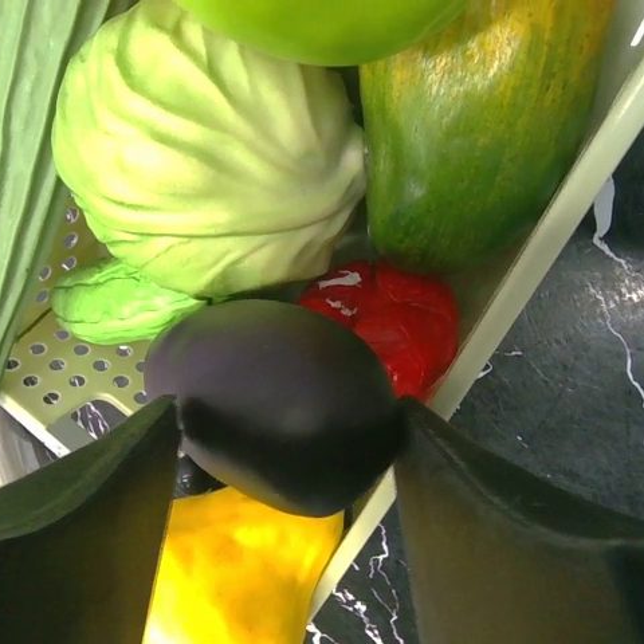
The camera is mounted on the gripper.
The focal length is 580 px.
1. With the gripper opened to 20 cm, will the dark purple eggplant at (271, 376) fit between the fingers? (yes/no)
Yes
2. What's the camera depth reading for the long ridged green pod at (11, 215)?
22.0 cm
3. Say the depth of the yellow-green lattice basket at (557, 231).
11.1 cm
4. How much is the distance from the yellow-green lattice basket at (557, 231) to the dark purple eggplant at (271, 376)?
6.4 cm
